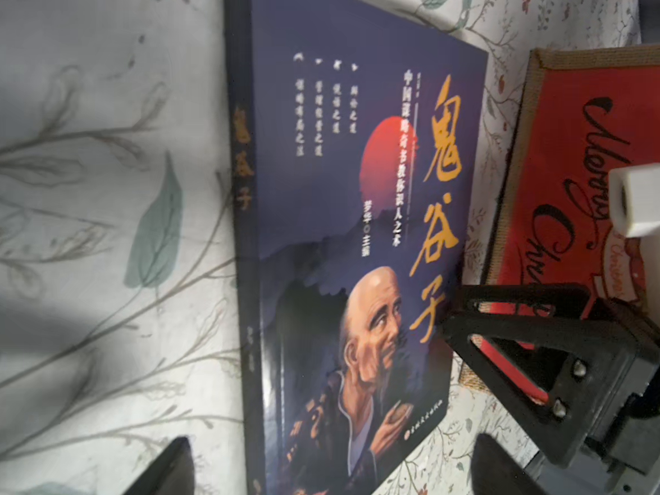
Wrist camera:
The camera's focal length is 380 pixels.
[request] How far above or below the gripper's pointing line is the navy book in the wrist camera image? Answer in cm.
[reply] up: 7.1 cm
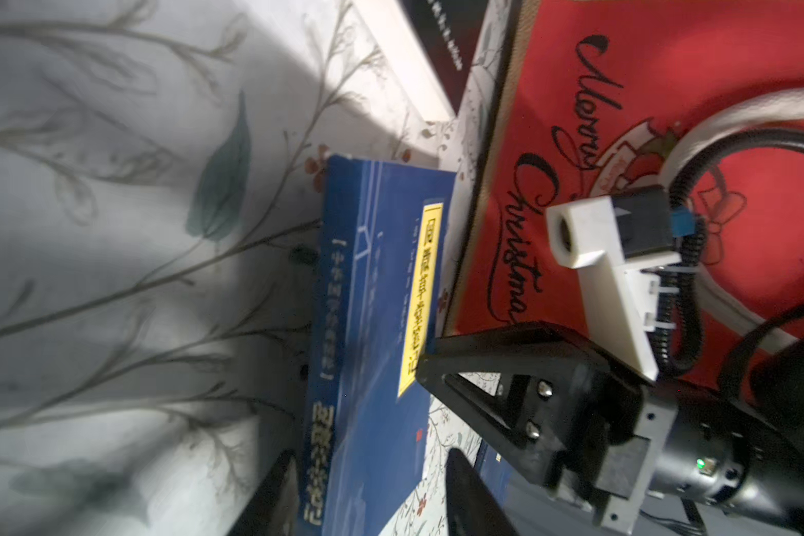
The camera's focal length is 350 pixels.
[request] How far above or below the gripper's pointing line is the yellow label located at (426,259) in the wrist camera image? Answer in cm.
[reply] up: 2.0 cm
